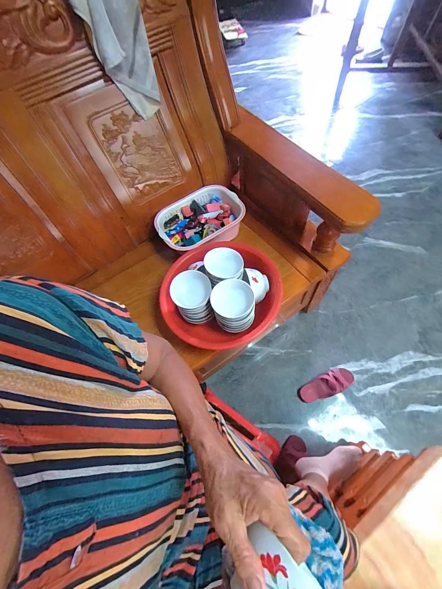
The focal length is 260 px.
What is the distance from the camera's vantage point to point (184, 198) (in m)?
1.003

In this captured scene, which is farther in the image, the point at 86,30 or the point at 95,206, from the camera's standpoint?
the point at 95,206

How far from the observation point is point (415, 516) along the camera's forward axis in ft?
1.444

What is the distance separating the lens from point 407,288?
4.171 feet

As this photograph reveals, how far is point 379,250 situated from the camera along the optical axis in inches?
55.02

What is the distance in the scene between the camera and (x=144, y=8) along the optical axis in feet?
2.595

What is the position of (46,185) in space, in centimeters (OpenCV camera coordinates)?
(-50.5, -31.4, 75.8)

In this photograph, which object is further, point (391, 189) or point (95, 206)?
point (391, 189)

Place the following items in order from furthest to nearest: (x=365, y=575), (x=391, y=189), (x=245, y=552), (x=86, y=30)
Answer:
(x=391, y=189), (x=86, y=30), (x=365, y=575), (x=245, y=552)

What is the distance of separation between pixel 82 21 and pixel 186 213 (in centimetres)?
55.6

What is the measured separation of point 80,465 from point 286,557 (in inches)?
6.95

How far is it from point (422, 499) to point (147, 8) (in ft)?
4.452

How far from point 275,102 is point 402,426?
8.355ft

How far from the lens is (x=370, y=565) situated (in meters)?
0.416

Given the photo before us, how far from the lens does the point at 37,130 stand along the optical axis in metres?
0.696

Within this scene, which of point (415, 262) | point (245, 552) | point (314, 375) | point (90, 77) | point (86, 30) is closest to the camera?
point (245, 552)

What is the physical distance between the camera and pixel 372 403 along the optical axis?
1032 millimetres

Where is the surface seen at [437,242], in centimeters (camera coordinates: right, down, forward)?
(118.5, -28.7, 143.5)

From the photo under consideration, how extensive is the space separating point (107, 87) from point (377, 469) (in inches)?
50.98

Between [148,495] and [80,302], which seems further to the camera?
[148,495]

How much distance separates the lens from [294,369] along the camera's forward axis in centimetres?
112.3

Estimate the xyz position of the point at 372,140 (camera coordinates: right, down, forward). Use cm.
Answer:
(115.0, -116.9, 199.2)

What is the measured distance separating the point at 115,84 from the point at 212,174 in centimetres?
40.1
